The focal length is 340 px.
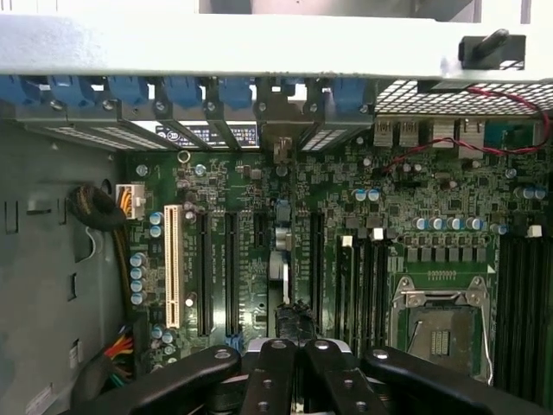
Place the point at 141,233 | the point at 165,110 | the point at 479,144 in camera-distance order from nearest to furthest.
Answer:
the point at 165,110 < the point at 479,144 < the point at 141,233

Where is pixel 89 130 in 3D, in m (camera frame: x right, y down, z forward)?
(-0.087, -0.037, 0.157)

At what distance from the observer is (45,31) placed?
92 millimetres

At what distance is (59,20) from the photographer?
0.302 ft

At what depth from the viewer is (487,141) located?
24.3 centimetres

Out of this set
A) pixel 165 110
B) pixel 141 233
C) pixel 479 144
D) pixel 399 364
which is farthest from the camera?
pixel 141 233

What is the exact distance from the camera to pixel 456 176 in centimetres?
25.0

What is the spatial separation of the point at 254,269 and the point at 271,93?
14.6 centimetres

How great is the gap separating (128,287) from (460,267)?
24.7 cm

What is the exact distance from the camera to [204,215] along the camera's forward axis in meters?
0.24

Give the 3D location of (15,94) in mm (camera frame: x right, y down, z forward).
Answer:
(-96, -43, 124)

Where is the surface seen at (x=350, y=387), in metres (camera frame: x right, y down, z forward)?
(0.018, 0.042, 0.081)

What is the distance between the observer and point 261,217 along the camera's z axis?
0.24m

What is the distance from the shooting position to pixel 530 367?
259mm

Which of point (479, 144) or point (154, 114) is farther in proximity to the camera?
point (479, 144)

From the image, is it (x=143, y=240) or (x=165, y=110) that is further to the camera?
(x=143, y=240)

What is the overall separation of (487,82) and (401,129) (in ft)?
0.44

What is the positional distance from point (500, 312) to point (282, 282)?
18.5 centimetres

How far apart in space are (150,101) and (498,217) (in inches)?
9.88

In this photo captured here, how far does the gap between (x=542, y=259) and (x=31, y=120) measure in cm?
32.9

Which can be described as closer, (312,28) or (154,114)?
(312,28)

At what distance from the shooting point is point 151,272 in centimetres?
24.6

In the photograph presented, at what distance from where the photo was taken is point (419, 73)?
3.80 inches
